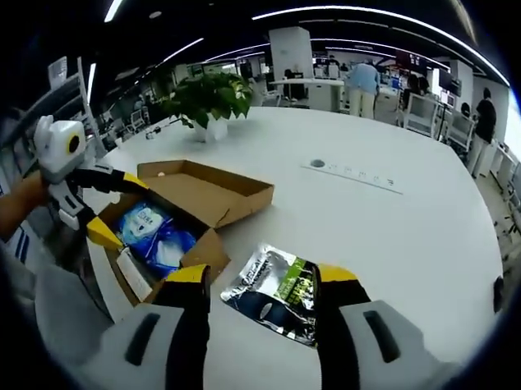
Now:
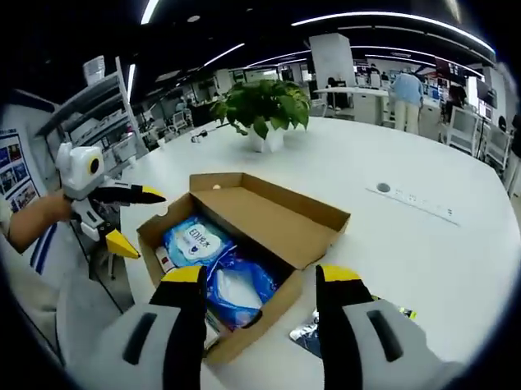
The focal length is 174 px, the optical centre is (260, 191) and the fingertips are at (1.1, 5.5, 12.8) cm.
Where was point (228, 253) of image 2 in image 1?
[166, 226]
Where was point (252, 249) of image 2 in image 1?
[183, 219]
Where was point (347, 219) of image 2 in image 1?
[267, 189]
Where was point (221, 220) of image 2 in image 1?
[163, 200]
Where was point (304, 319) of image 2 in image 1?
[232, 281]
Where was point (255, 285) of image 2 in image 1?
[184, 248]
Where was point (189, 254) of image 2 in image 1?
[137, 233]
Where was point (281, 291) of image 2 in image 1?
[197, 245]
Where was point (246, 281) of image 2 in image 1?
[178, 247]
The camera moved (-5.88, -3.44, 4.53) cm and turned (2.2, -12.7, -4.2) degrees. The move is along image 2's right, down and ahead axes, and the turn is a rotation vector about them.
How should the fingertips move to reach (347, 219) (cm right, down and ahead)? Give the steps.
In image 1: (267, 189)
Lens distortion: too large to triangulate
Depth ≈ 27.2 cm
Right of the camera ≈ 15.1 cm
Down from the camera ≈ 5.0 cm
Offset = (right, down, depth) - fingertips = (15.1, 5.0, 27.2) - (1.1, 5.5, 12.8) = (14.0, -0.5, 14.4) cm
Would the fingertips close on that exact spot? no
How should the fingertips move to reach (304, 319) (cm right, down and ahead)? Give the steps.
In image 1: (232, 281)
Lens distortion: too large to triangulate
Depth ≈ 18.9 cm
Right of the camera ≈ 6.2 cm
Down from the camera ≈ 18.2 cm
Offset = (right, down, depth) - fingertips = (6.2, 18.2, 18.9) - (1.1, 5.5, 12.8) = (5.1, 12.7, 6.1) cm
Would the fingertips close on that exact spot? no
